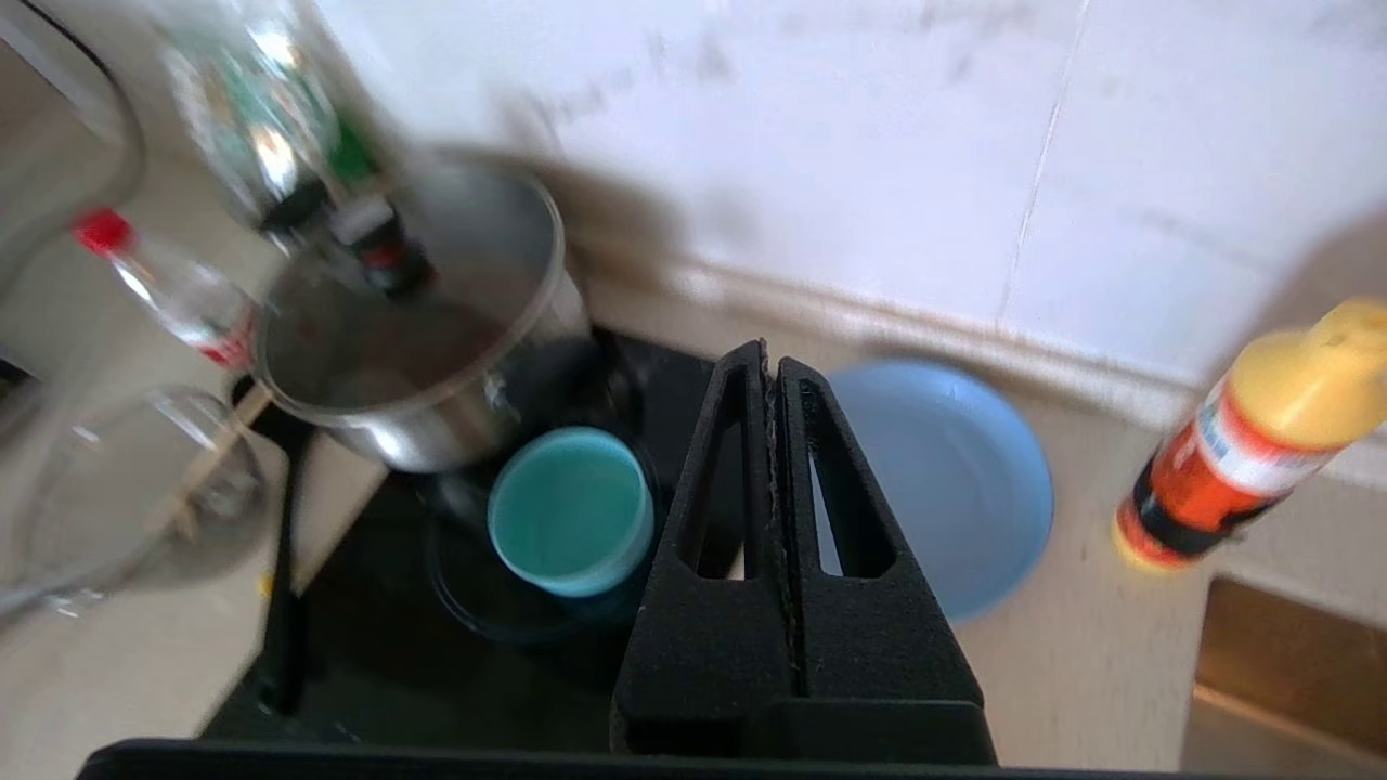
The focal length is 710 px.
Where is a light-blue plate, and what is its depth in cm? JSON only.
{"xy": [944, 486], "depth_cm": 50.4}
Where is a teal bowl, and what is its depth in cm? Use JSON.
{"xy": [571, 510], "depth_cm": 53.7}
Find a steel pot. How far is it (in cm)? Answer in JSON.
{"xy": [424, 325], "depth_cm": 53.8}
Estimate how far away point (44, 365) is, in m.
0.768
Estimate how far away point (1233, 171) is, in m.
0.335
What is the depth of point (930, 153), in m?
0.404
